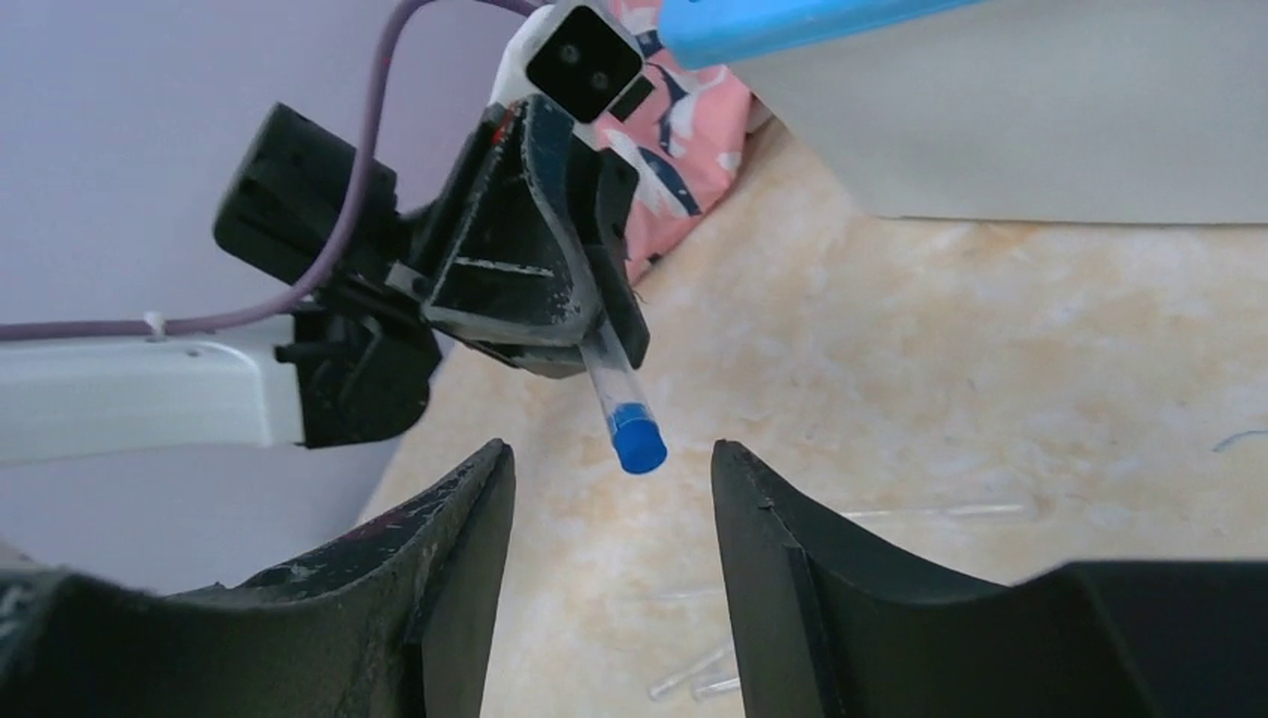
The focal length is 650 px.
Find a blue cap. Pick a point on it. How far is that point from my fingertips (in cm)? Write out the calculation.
Where the fingertips would meet: at (617, 453), depth: about 14.9 cm
Blue cap: at (636, 433), depth: about 16.7 cm
Ahead = object depth - fingertip depth = 16.7 - 14.9 = 1.8 cm
Right of the fingertips: about 0.4 cm
Down from the fingertips: about -0.3 cm
Total distance = sqrt(ahead^2 + right^2 + down^2) = sqrt(1.8^2 + 0.4^2 + (-0.3)^2) = 1.9 cm
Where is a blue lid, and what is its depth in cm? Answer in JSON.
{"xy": [715, 30], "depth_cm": 29.3}
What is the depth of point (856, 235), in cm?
42.6
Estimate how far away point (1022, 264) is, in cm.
34.0
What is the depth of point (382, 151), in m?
0.727
